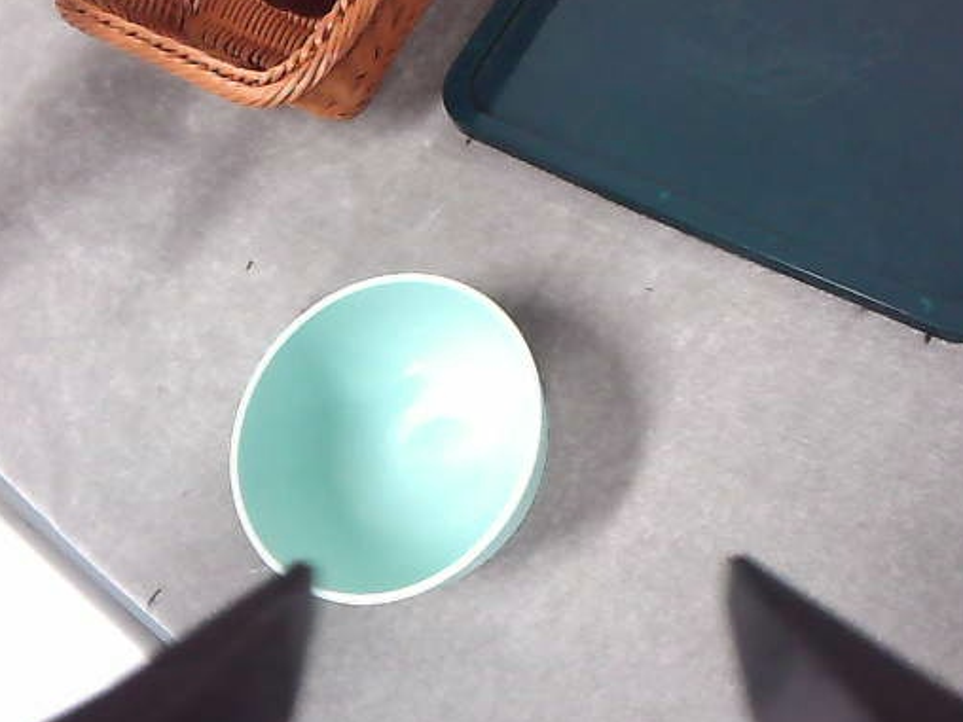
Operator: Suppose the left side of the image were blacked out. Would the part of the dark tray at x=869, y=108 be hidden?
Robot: No.
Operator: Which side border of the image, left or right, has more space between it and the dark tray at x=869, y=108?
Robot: Left.
